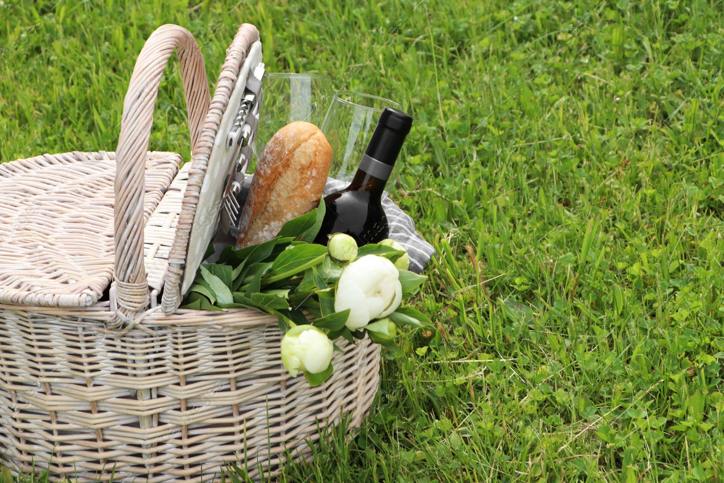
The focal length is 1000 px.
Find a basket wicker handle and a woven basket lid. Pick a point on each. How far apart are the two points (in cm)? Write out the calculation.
Basket wicker handle: pixel (140, 146), depth ~ 85.3 cm
Woven basket lid: pixel (209, 171), depth ~ 87.4 cm
Offset in the image plane ~ 6.0 cm
Depth offset = 87.4 - 85.3 = 2.1 cm
Distance = sqrt(offset in the image plane**2 + depth offset**2) = sqrt(6.0**2 + 2.1**2) = 6.4 cm
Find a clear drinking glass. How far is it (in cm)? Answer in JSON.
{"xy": [354, 131], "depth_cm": 108.1}
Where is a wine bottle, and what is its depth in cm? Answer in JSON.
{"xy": [368, 185], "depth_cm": 102.8}
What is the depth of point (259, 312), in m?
0.923
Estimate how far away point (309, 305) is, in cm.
92.8
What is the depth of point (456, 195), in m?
1.432
